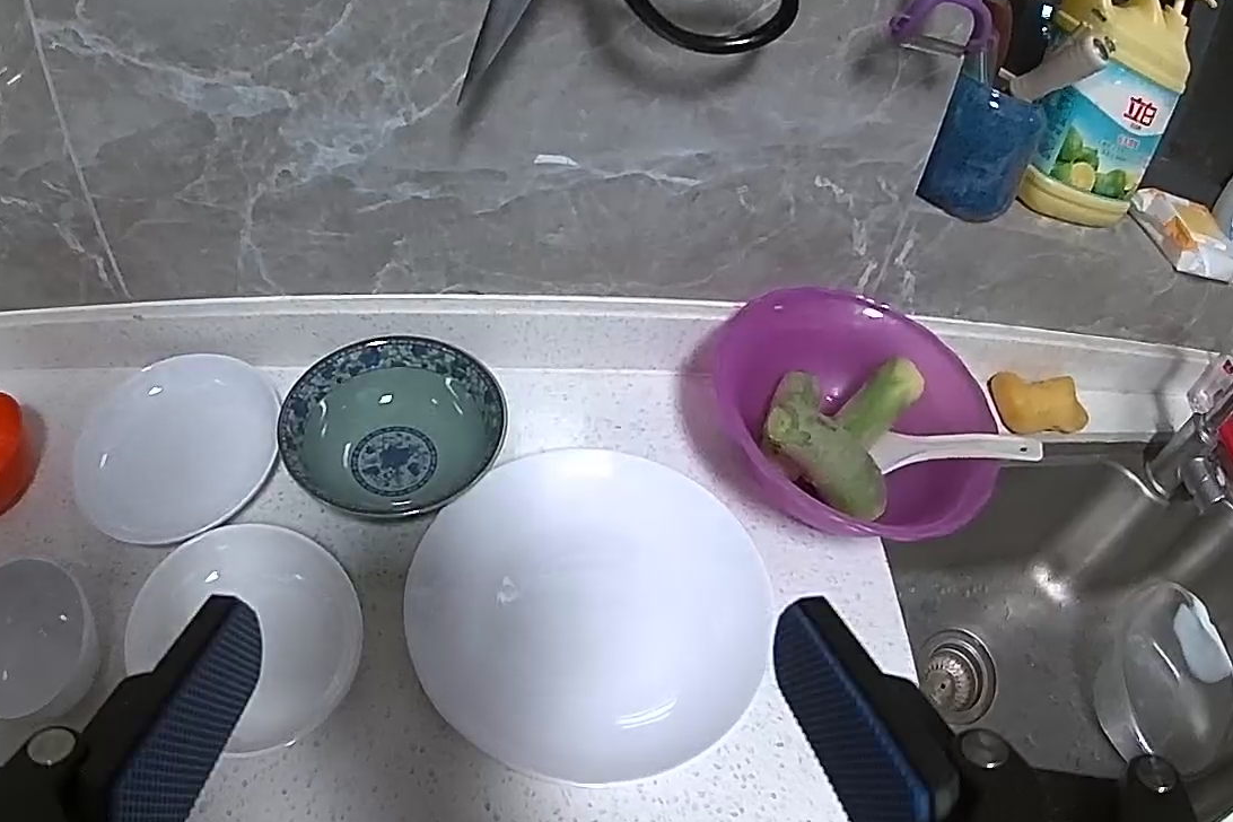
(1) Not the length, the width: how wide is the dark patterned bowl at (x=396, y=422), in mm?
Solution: Somewhere near 147 millimetres.
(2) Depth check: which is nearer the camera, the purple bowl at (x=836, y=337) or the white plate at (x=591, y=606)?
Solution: It looks like the white plate is nearer.
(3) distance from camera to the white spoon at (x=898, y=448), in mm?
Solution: Estimated at 426 millimetres.
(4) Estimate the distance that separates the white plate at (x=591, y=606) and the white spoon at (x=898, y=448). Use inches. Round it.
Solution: About 9 inches.
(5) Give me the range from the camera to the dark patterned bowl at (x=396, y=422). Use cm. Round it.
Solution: Its depth is about 47 centimetres.
